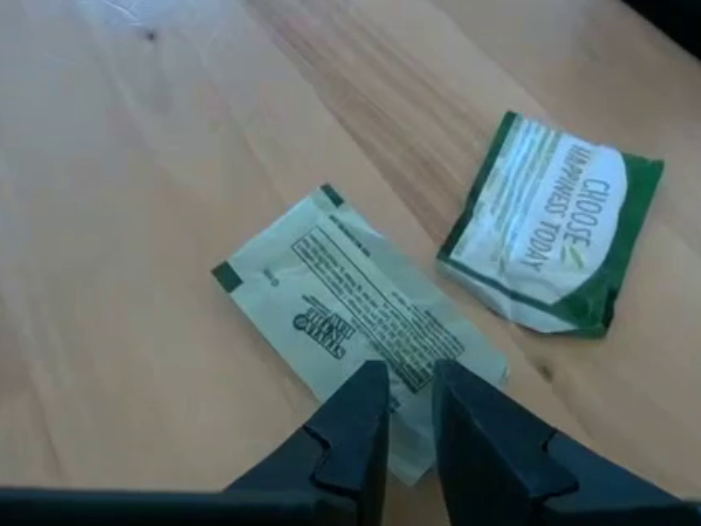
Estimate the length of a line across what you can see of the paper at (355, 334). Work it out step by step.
Physical size ≈ 3.6 cm
Endpoints: (306, 383), (419, 272)
Size in pixels = √((419 − 306)² + (383 − 272)²) = 158 px
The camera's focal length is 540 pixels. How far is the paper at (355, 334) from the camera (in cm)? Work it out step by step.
Depth = focal length × physical size ÷ size in pixels = 540 × 3.6 ÷ 158 = 12.3 cm
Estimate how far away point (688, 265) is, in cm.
12.1
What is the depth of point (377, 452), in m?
0.076
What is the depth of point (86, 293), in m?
0.126
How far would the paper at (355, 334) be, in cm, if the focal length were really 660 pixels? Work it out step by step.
Depth = focal length × physical size ÷ size in pixels = 660 × 3.6 ÷ 158 = 15.0 cm
